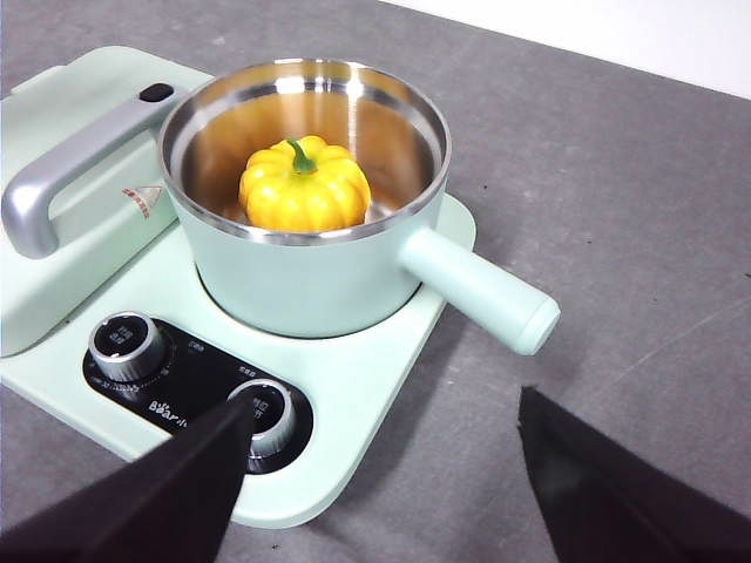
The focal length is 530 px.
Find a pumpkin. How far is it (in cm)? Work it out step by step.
Pixel: (303, 187)
Opposite edges: (238, 195), (364, 175)
Apparent span = sqrt((364 - 238)**2 + (195 - 175)**2) = 128 px
True span ~ 7.9 cm
Distance from the camera = focal length * true span / apparent span = 530 * 7.9 / 128 = 32.7 cm
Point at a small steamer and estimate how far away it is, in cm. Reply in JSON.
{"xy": [315, 268], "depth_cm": 25.9}
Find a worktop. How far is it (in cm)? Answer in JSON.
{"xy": [657, 211], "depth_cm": 47.6}
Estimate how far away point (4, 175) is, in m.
0.333
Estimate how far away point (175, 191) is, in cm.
25.7
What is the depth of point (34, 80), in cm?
41.3
